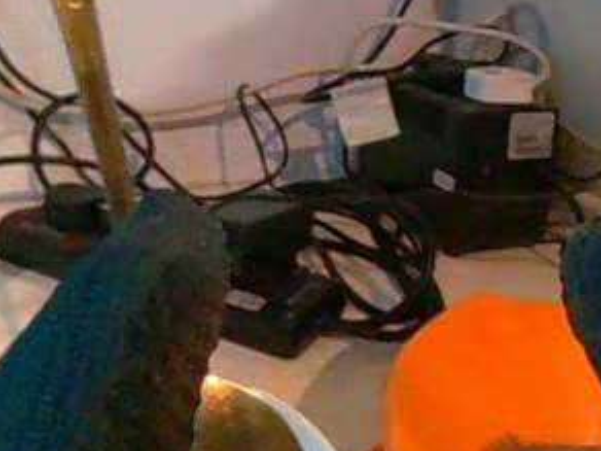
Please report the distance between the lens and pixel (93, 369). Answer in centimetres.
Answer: About 6.9 centimetres
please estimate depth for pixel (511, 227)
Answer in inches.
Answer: About 23.0 inches
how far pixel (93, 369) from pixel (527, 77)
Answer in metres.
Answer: About 0.553 metres
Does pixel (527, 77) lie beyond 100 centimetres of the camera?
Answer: No
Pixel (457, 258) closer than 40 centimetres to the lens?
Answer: No
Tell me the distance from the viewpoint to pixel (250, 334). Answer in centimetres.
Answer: About 44.8 centimetres
